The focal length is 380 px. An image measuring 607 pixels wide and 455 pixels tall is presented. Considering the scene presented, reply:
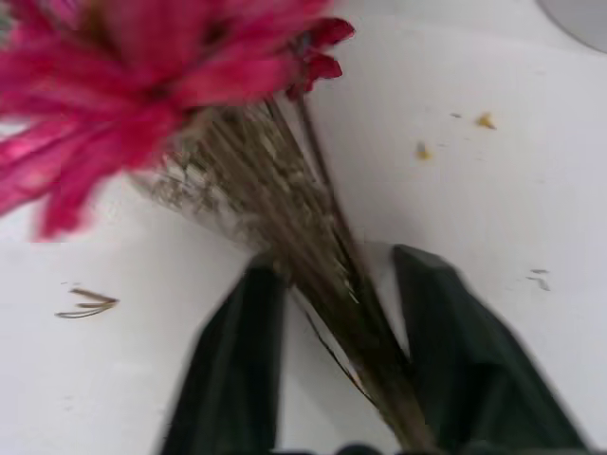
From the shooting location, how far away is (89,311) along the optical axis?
4.28 inches

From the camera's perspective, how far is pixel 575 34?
11.9 centimetres

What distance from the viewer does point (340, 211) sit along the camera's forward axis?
0.105 metres

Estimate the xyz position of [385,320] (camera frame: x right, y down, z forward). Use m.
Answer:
(0.022, 0.024, 0.100)

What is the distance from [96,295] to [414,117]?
0.109 metres

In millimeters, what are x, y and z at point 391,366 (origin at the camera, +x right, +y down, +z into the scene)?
(22, 34, 92)

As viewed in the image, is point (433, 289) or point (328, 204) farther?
point (328, 204)

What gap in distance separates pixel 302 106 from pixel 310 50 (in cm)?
1.5

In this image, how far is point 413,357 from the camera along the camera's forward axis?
88mm

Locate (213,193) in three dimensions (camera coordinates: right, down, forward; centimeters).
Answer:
(-2.3, -0.9, 9.7)

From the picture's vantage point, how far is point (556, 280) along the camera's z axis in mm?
114

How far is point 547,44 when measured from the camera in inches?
4.72

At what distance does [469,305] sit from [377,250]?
3.4 cm

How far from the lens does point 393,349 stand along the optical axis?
95 mm

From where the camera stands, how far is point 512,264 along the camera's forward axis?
0.112 metres

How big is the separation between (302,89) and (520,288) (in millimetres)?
88

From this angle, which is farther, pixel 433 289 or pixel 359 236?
pixel 359 236

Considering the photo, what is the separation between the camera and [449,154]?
4.49 inches
